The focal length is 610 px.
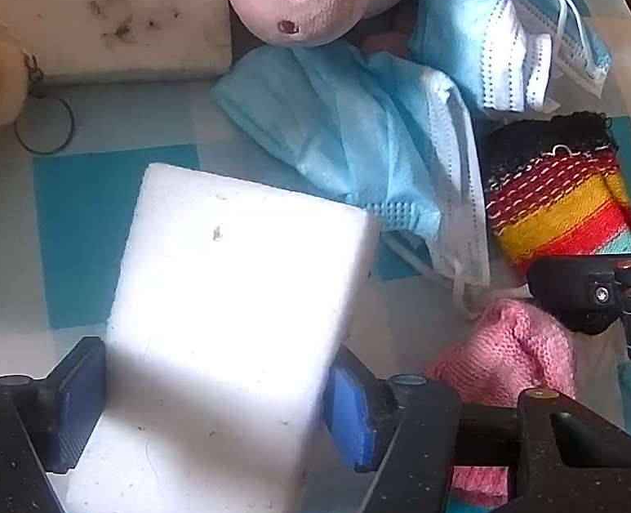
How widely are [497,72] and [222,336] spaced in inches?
4.73

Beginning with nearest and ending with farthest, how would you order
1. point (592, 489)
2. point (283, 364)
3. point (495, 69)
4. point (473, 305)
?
point (592, 489)
point (283, 364)
point (495, 69)
point (473, 305)

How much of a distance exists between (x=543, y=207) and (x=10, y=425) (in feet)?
0.632

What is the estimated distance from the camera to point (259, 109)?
197 mm

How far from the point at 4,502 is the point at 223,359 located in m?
0.072

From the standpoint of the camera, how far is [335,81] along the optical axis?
198mm

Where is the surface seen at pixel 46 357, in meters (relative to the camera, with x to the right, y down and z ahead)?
(-0.078, 0.031, 0.167)

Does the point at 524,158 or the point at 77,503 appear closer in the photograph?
the point at 77,503

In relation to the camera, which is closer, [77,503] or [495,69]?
[77,503]

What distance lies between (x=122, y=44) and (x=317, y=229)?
9.6cm

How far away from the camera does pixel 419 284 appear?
0.213 m

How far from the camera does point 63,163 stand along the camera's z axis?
0.594 ft

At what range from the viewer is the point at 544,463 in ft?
0.258

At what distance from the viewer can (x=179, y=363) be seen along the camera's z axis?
135 millimetres

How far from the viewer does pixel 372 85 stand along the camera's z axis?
0.201 m

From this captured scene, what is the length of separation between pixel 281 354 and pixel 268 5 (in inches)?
3.60

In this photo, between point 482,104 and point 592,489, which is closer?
point 592,489

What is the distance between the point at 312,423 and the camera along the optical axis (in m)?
0.130

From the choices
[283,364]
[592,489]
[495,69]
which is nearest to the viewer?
[592,489]

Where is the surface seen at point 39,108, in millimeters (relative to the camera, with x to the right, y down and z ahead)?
(-89, -48, 181)

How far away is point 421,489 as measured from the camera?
7.6 cm

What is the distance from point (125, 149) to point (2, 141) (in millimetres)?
41

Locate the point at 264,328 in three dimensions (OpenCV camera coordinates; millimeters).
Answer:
(-11, 16, 132)
